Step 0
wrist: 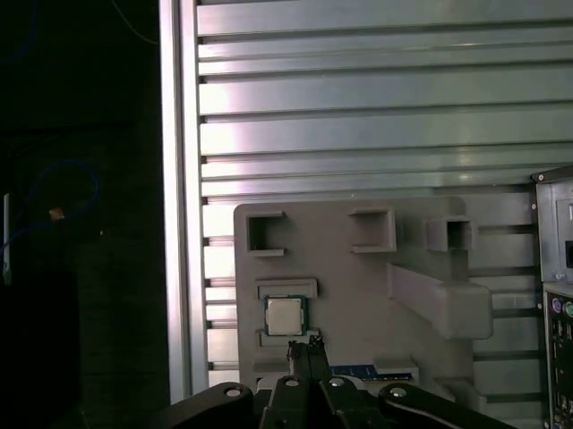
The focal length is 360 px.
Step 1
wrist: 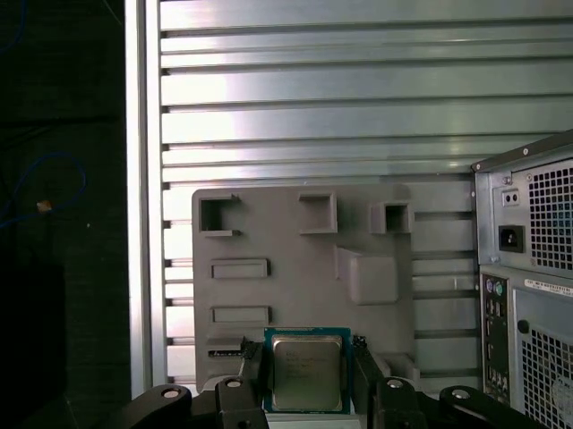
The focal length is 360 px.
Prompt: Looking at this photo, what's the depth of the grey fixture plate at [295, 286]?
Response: 35 cm.

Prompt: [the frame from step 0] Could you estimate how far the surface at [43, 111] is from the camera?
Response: 124 cm.

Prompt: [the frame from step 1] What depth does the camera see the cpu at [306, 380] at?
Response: 15 cm.

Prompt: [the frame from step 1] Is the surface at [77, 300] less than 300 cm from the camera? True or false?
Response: True.

